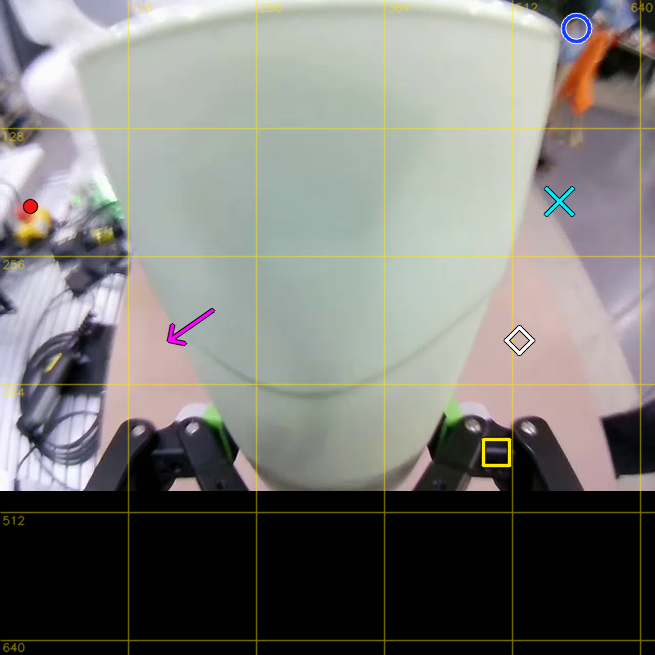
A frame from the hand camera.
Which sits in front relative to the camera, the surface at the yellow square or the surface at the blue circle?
surface at the yellow square
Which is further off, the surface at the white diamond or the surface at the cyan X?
surface at the cyan X
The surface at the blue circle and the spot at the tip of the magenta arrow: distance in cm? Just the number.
216.9
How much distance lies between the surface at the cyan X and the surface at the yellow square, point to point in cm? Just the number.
225.1
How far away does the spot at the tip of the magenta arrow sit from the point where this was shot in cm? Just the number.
41.7
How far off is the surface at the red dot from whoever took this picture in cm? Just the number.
78.4
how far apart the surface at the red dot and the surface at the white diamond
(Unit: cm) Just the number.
115.3
